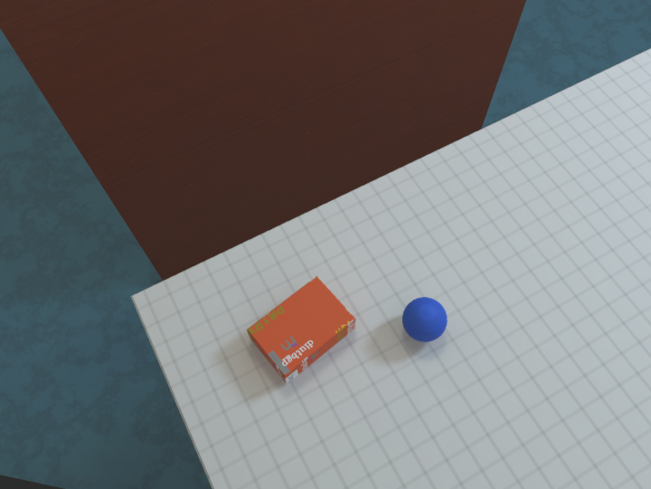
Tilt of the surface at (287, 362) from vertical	90 deg
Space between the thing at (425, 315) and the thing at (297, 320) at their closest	42 mm
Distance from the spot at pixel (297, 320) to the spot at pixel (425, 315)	112 mm
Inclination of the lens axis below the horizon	63 deg
